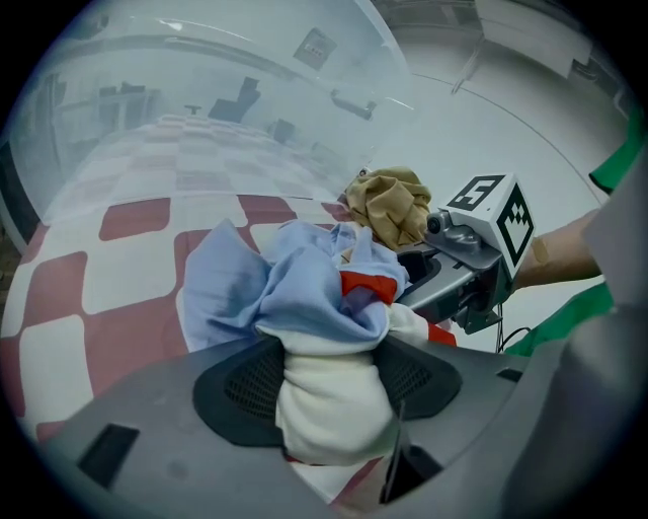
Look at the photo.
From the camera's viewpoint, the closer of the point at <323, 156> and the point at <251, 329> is the point at <251, 329>.
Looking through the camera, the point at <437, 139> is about 104.9 centimetres away.
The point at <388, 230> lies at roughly 33.5 centimetres from the camera.
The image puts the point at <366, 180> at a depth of 35.2 centimetres.
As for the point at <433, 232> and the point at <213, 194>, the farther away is the point at <213, 194>.
